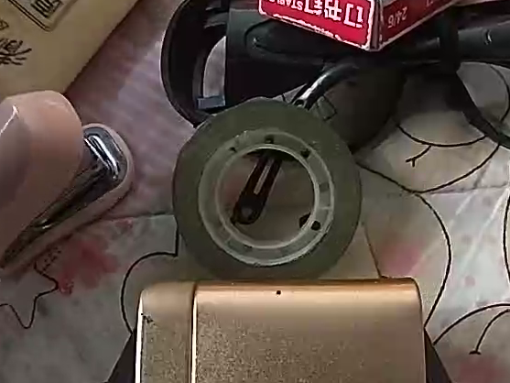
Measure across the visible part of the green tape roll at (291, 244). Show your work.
Physical span ≈ 4.7 cm
Edges: (173, 189), (360, 189)
Apparent span = 360 − 173 = 187 px
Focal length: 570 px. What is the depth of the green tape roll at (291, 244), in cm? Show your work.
Depth = focal length × physical span / apparent span = 570 × 4.7 / 187 = 14.3 cm
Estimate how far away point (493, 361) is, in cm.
13.4
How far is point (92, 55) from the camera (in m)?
0.185
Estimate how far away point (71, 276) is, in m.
0.158
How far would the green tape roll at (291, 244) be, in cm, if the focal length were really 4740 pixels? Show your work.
Depth = focal length × physical span / apparent span = 4740 × 4.7 / 187 = 119.1 cm
